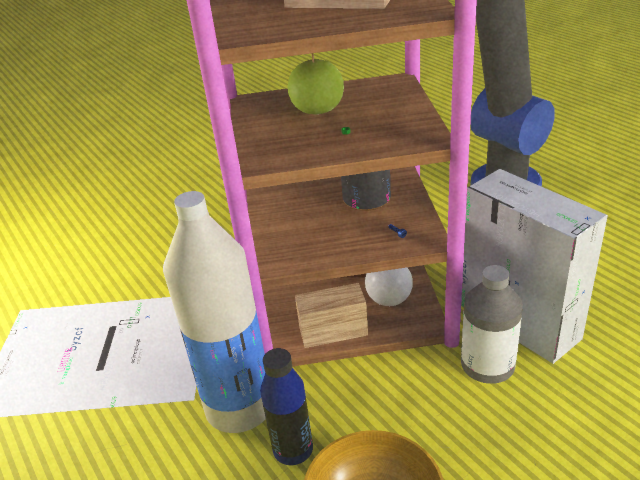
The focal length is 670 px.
Set the gripper width for the block at pixel 332,315: how wide is it? Use a full sentence. The true width of the block at pixel 332,315 is 8.8 centimeters.
Can I get the width of the bottle at pixel 491,328? Use a full sentence. Side to side, the width of the bottle at pixel 491,328 is about 6.6 centimeters.
How far does the bottle at pixel 491,328 lie from the point of view of this shot? Use a full sentence. The distance between the lens and the bottle at pixel 491,328 is 78.2 centimeters.
How much is the distance from the block at pixel 332,315 to the bottle at pixel 491,328? Use a full sentence. The direct distance between the block at pixel 332,315 and the bottle at pixel 491,328 works out to 20.5 centimeters.
Please tell me the depth of the block at pixel 332,315 as seen from the camera. Use a full sentence. In camera coordinates, the block at pixel 332,315 has a depth of 87.1 centimeters.
